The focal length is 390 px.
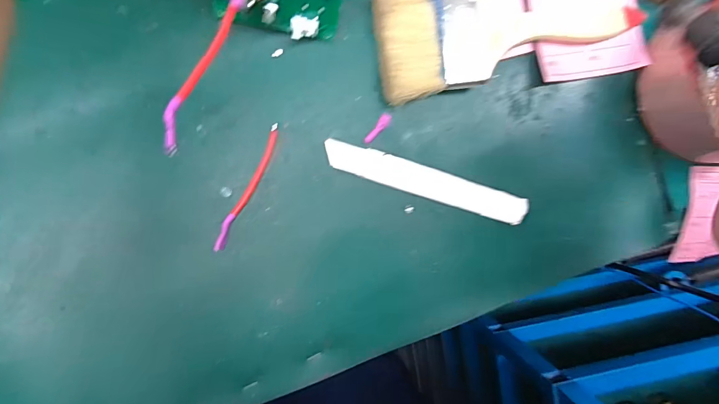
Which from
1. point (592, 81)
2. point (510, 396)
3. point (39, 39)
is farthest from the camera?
point (510, 396)

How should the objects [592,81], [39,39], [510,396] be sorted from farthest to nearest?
[510,396], [592,81], [39,39]

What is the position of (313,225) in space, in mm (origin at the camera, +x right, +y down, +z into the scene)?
(-34, 18, 290)

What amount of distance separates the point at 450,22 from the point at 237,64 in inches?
5.99

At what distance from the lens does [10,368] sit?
26.2cm

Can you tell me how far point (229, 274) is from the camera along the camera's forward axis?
0.923 ft

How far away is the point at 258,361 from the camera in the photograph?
288mm

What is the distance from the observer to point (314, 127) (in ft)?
0.932

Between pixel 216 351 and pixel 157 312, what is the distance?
5.2 centimetres

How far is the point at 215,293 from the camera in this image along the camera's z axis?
0.281 m

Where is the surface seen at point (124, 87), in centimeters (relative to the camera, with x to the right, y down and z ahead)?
(-16.2, -7.9, 26.6)

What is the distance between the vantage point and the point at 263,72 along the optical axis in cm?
27.8

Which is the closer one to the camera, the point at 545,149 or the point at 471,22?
the point at 471,22

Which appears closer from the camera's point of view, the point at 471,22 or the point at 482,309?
the point at 471,22

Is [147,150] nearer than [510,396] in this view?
Yes

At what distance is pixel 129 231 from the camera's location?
0.275m

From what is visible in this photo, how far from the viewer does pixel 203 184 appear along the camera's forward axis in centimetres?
27.7

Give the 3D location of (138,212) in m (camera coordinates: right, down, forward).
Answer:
(-0.157, 0.007, 0.275)

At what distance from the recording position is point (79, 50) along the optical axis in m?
0.260

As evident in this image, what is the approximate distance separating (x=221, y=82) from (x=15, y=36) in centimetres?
12.8

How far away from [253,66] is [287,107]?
0.037 metres

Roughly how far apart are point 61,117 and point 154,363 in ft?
0.605

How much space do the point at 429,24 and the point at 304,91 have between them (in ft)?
0.322
